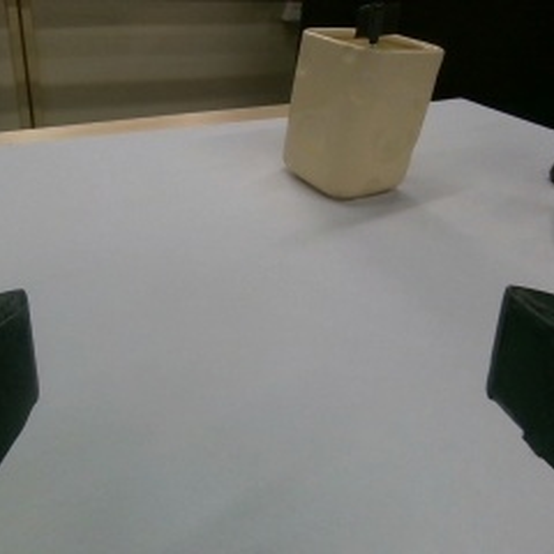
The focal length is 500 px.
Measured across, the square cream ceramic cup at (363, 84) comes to 9.7 centimetres.
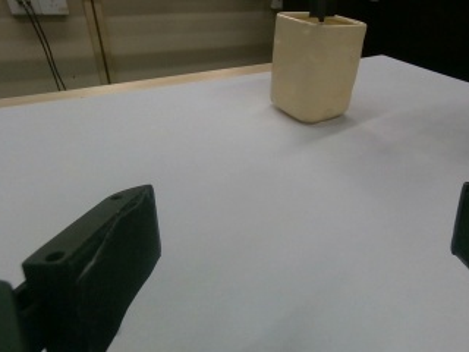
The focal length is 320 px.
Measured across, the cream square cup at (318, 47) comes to 9.4 centimetres.
